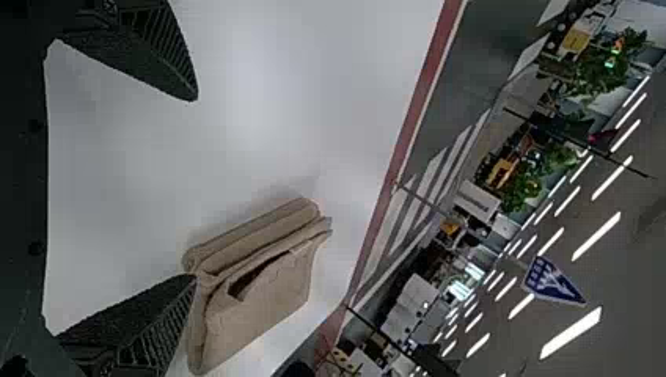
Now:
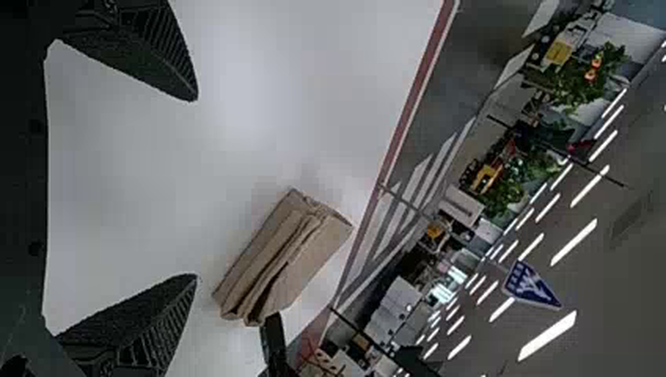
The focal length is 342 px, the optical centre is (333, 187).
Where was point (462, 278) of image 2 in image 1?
[480, 275]
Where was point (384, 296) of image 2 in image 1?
[400, 293]
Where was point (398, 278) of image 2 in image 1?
[414, 275]
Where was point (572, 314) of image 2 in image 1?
[597, 311]
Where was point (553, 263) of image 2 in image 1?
[574, 258]
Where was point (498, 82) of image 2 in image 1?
[512, 73]
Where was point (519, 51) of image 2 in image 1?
[533, 40]
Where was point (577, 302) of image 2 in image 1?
[601, 298]
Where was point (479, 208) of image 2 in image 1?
[496, 203]
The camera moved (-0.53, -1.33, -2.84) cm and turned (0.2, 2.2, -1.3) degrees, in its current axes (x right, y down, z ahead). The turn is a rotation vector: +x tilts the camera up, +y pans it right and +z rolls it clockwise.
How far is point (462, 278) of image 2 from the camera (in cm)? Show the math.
Same point in image 1: (480, 275)
Lens distortion: small
Without the rotation = (480, 275) rotated by (-0.2, -2.2, 1.3) degrees = (463, 278)
Parallax in x = 463 - 462 = 1 px, too small to triangulate
Depth by eye ~ 797.5 cm
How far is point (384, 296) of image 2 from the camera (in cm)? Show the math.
Same point in image 1: (400, 293)
Lens distortion: small
Without the rotation = (400, 293) rotated by (-0.2, -2.2, 1.3) degrees = (384, 295)
Parallax in y = 295 - 296 = -1 px, too small to triangulate
Depth by eye ~ 753.1 cm
